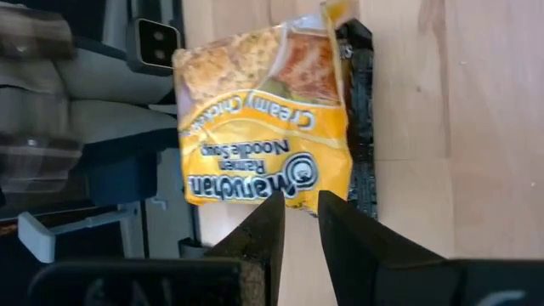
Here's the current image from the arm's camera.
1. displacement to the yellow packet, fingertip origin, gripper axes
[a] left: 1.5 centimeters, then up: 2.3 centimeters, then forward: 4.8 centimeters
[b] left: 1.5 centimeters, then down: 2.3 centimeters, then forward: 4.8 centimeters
a
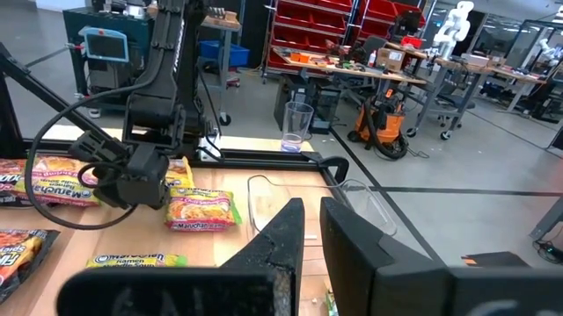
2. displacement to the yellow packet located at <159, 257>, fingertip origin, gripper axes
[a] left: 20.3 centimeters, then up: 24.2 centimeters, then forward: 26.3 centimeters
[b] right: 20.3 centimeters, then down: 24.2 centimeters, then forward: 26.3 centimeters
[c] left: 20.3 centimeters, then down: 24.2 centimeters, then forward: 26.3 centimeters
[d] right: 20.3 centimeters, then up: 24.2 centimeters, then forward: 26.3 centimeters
c
